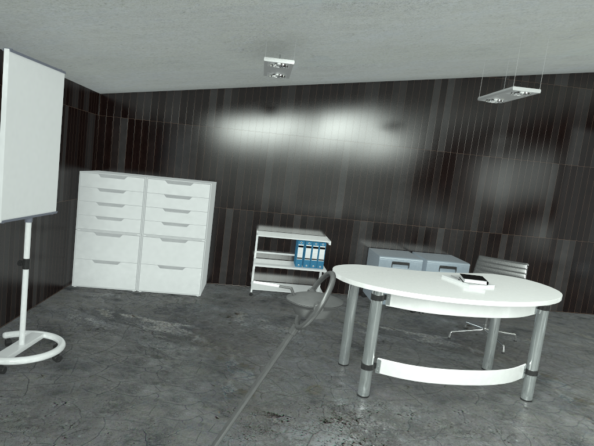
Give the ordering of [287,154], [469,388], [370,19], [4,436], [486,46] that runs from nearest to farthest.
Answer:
[4,436]
[370,19]
[469,388]
[486,46]
[287,154]

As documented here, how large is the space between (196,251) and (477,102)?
11.6 ft

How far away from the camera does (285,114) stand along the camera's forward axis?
5.71 m

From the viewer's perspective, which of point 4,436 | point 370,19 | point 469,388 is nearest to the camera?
point 4,436

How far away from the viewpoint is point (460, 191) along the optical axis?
595 centimetres

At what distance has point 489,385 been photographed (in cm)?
371

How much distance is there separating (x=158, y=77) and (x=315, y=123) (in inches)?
70.5

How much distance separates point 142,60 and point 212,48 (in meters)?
0.64

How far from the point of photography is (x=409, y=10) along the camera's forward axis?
3.06 m

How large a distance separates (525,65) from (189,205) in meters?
3.66

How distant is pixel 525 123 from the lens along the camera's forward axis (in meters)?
5.91

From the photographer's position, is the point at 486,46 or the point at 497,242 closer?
the point at 486,46

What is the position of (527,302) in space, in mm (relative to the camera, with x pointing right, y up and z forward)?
(1401, -485, 3125)

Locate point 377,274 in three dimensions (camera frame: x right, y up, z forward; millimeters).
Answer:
(555, -352, 3525)

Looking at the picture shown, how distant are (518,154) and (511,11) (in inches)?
120

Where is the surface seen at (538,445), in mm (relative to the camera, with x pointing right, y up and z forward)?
(1375, -1263, 2928)

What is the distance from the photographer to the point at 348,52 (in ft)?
13.6

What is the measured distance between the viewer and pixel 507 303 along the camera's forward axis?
3074mm

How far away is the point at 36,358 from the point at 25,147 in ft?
4.24

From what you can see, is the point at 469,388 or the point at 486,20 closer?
the point at 486,20

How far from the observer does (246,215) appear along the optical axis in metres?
5.81

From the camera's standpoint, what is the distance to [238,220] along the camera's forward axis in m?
5.81

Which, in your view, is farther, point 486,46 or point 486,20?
point 486,46
